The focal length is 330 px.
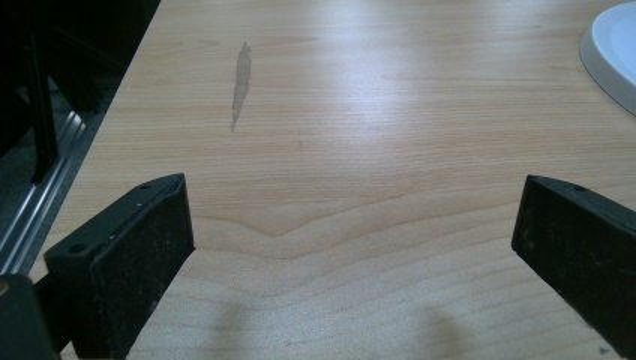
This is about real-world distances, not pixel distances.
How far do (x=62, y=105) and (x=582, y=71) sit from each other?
1.378 m

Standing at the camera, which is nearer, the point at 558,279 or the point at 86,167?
the point at 558,279

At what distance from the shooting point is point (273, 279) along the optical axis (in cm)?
12.2

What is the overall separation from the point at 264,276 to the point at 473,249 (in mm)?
83

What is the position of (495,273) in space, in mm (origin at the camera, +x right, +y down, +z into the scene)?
(68, 36, 124)

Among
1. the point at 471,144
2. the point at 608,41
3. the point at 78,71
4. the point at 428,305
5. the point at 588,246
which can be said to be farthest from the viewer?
the point at 78,71

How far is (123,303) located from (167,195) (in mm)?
26

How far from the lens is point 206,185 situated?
0.151 meters

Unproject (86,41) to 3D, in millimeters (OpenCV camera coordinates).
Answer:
(-776, -465, 1080)

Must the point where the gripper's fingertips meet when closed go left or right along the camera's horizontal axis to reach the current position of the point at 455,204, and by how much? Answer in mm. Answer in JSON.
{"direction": "right", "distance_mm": 51}

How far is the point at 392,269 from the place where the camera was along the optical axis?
0.409 ft

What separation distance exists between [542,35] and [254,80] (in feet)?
0.728

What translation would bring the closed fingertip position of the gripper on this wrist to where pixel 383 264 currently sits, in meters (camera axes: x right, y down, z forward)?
(0.015, 0.031, 0.014)

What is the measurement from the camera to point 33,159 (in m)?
0.993

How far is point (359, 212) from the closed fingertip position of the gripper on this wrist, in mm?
34

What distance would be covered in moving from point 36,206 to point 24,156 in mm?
216

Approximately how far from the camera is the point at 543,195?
0.083 m

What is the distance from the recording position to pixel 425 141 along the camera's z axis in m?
0.170

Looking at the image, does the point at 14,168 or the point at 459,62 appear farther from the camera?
the point at 14,168

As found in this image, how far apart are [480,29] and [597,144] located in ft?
0.430

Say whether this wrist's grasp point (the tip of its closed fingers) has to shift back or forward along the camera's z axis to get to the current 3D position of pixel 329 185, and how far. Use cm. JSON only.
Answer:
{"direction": "forward", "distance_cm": 4.0}

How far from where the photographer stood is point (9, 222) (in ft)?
2.812

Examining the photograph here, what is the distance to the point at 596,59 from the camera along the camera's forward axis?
21.0 cm

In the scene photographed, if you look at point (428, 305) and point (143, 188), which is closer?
point (143, 188)

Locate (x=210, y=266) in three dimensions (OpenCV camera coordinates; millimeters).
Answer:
(-41, 33, 125)

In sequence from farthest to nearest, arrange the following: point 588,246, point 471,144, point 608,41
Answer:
point 608,41
point 471,144
point 588,246

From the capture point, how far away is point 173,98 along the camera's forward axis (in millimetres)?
193
